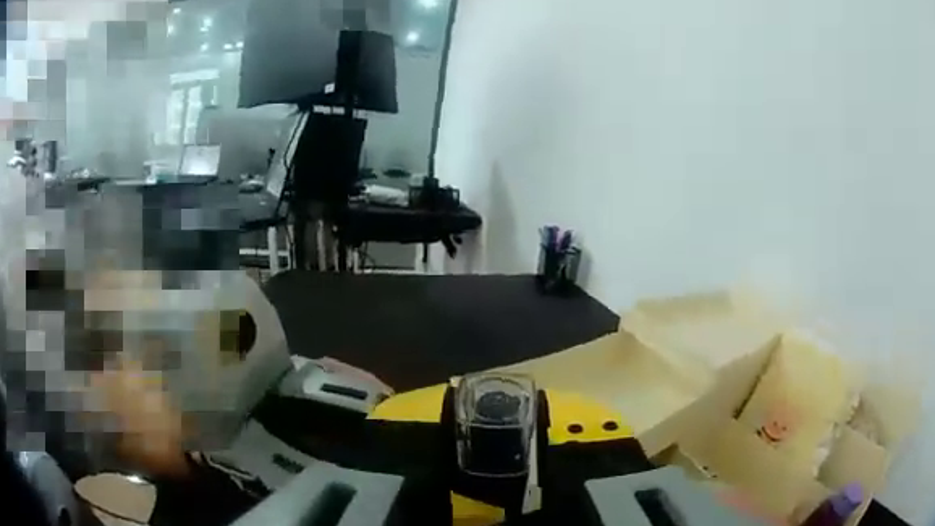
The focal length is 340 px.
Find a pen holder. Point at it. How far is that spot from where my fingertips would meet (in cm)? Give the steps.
Where the fingertips would meet: at (529, 370), depth ≈ 12.8 cm
Pen holder: at (557, 264), depth ≈ 75.1 cm
Ahead = object depth − fingertip depth = 75.1 − 12.8 = 62.3 cm
Right of the fingertips ≈ 11.3 cm
Down from the fingertips ≈ 2.0 cm
Total distance = √(ahead² + right² + down²) = √(62.3² + 11.3² + 2.0²) = 63.3 cm
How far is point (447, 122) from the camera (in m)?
2.279
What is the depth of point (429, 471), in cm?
5.8
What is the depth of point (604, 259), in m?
0.718
